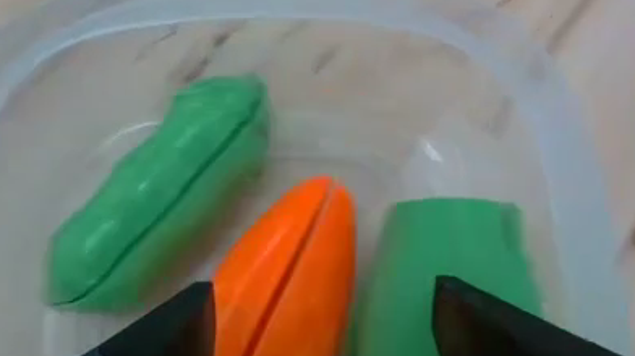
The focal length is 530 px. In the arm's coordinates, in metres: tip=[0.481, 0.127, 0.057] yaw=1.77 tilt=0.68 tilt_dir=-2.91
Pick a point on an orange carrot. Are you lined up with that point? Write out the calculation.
Orange carrot: pixel (292, 295)
Where the gripper would land if it went straight down: (318, 312)
Error right in the picture ≈ -0.005 m
Error up in the picture ≈ 0.003 m
Picture right, in the arm's axes = (cos(yaw), sin(yaw)) = (cos(1.77), sin(1.77)) = (-0.198, 0.980)
Picture up, in the arm's axes = (-sin(yaw), cos(yaw)) = (-0.980, -0.198)
Move = error right * picture right + error up * picture up = -0.005 * (-0.198, 0.980) + 0.003 * (-0.980, -0.198) = (-0.002, -0.005) m
Goal = tip + move = (0.481, 0.127) + (-0.002, -0.005) = (0.479, 0.122) m
Length of the move = sqrt((-0.002)^2 + (-0.005)^2) = 0.005 m
Lined up (within 0.02 m)? 0.005 < 0.02, so yes
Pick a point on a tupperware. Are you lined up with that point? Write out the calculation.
Tupperware: pixel (510, 60)
Where the gripper would land if it went straight down: (318, 312)
Error right in the picture ≈ 0.072 m
Error up in the picture ≈ 0.092 m
Picture right, in the arm's axes = (cos(yaw), sin(yaw)) = (cos(1.77), sin(1.77)) = (-0.198, 0.980)
Picture up, in the arm's axes = (-sin(yaw), cos(yaw)) = (-0.980, -0.198)
Move = error right * picture right + error up * picture up = 0.072 * (-0.198, 0.980) + 0.092 * (-0.980, -0.198) = (-0.104, 0.052) m
Goal = tip + move = (0.481, 0.127) + (-0.104, 0.052) = (0.377, 0.179) m
Length of the move = sqrt((-0.104)^2 + 0.052^2) = 0.116 m
Lined up (within 0.02 m)? 0.116 >= 0.02, so no
